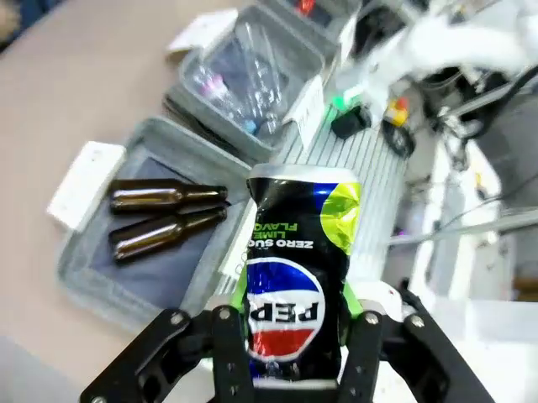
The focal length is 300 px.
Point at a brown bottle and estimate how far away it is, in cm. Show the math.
Pixel: (150, 235)
Edges: (164, 217), (173, 245)
Size in pixels = √((173 − 164)² + (245 − 217)²) = 29 px
True size ≈ 4.6 cm
Distance from the camera = focal length × true size / size in pixels = 300 × 4.6 / 29 = 47.6 cm
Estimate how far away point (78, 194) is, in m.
0.406
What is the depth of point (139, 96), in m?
0.534
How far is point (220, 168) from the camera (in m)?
0.513
